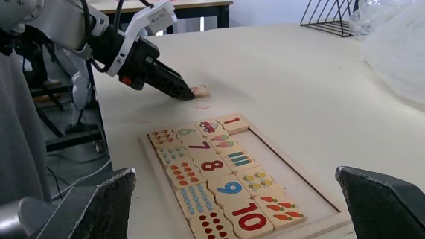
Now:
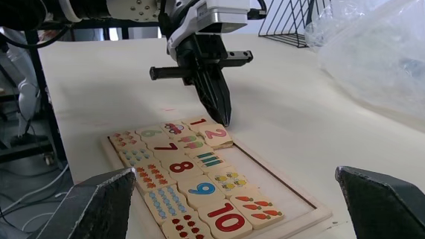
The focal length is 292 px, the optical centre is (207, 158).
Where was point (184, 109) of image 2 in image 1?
[219, 107]
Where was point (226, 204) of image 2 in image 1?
[251, 204]
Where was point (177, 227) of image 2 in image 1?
[203, 223]
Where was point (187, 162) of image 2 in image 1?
[218, 161]
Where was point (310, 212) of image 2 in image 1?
[333, 216]
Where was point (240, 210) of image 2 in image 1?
[263, 210]
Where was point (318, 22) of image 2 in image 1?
[364, 10]
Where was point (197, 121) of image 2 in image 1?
[231, 120]
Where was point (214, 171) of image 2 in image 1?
[243, 171]
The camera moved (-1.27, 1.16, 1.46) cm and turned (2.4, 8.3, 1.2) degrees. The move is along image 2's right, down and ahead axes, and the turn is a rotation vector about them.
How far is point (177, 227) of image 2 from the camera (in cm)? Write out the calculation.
In image 1: (203, 223)
Lens distortion: small
Without the rotation = (203, 223) rotated by (-2.4, -8.3, -1.2) degrees = (162, 237)
Disparity in x = 162 - 177 = -15 px
Pixels from centre = 162 - 207 = -45 px
Depth = (focal length * move right - pixels from centre * move ahead) / disparity = (292 * (-1.27) - (-45) * 1.46) / (-15) = (-370.84 - (-65.7)) / (-15) = -305.14 / (-15) = 20.3 cm
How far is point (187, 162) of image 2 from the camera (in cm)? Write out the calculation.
In image 1: (218, 161)
Lens distortion: small
Without the rotation = (218, 161) rotated by (-2.4, -8.3, -1.2) degrees = (176, 174)
Disparity in y = 174 - 162 = 12 px
Pixels from centre = 174 - 158 = 16 px
Depth = (focal length * move down - pixels from centre * move ahead) / disparity = (292 * 1.16 - 16 * 1.46) / 12 = (338.72 - 23.36) / 12 = 315.36 / 12 = 26.3 cm
